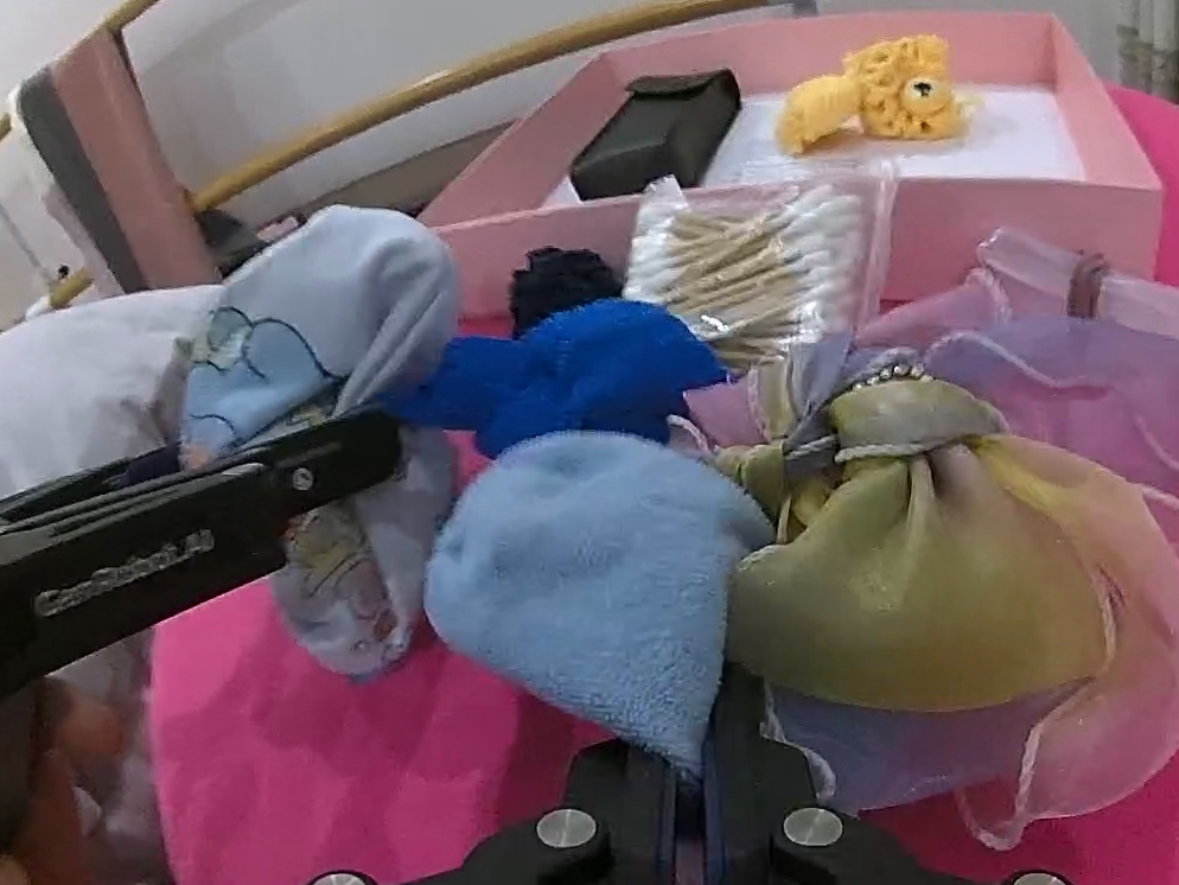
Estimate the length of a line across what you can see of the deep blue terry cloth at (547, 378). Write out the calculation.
True size: about 8.2 cm
Endpoints: (393, 394), (721, 362)
Size in the image = sqrt((721 - 393)^2 + (394 - 362)^2) = 330 px
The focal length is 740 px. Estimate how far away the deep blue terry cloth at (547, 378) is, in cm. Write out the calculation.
Distance from the camera = focal length * true size / size in the image = 740 * 8.2 / 330 = 18.4 cm
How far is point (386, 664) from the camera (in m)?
0.180
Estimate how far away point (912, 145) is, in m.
0.319
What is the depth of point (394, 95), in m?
1.131
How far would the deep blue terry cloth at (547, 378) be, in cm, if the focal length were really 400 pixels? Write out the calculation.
Distance from the camera = focal length * true size / size in the image = 400 * 8.2 / 330 = 9.9 cm
